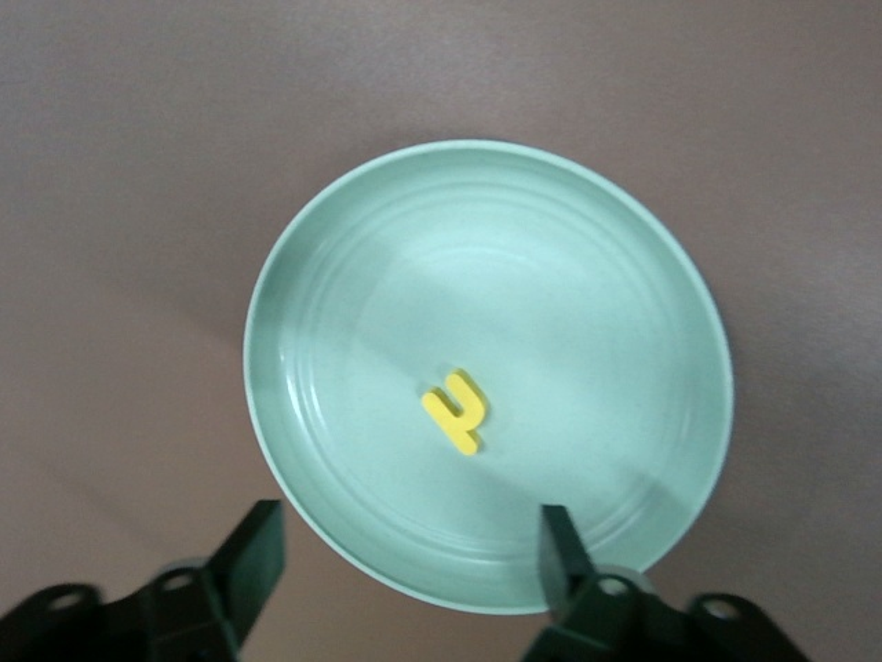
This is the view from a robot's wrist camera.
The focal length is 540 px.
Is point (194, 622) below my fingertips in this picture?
Yes.
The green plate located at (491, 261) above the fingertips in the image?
Yes.
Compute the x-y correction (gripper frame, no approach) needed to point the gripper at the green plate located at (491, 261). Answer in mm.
29mm right, then 88mm up.
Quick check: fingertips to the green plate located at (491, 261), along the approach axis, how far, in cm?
Approximately 6.7cm.
